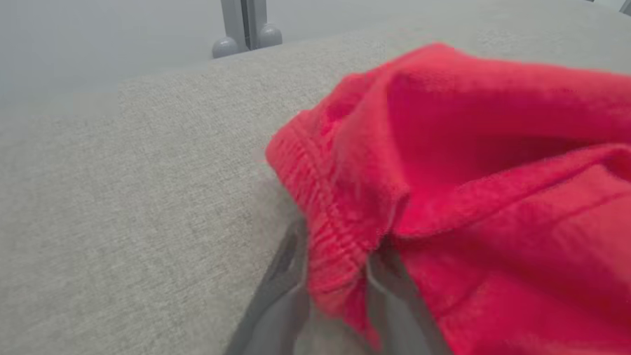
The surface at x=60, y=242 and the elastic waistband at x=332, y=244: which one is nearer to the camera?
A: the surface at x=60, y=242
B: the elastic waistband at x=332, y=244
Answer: B: the elastic waistband at x=332, y=244
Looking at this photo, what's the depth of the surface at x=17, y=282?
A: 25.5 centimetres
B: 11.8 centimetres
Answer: B: 11.8 centimetres
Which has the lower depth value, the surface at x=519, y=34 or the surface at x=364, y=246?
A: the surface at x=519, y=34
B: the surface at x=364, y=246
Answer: B: the surface at x=364, y=246
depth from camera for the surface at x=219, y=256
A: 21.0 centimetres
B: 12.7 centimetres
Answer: B: 12.7 centimetres
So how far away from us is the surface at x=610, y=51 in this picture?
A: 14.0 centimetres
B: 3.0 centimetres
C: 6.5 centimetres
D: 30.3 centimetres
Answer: D: 30.3 centimetres
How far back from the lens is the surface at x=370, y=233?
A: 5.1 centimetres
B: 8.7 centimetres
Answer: B: 8.7 centimetres
